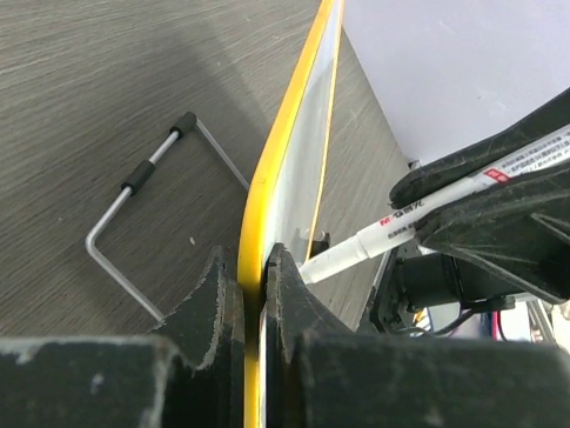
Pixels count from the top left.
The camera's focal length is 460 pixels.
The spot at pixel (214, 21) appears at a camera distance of 41 cm.
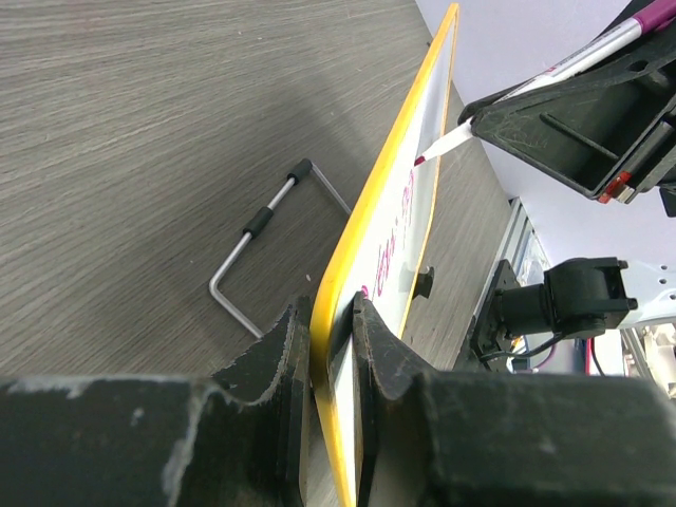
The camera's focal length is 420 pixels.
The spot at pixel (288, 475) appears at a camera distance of 7 cm.
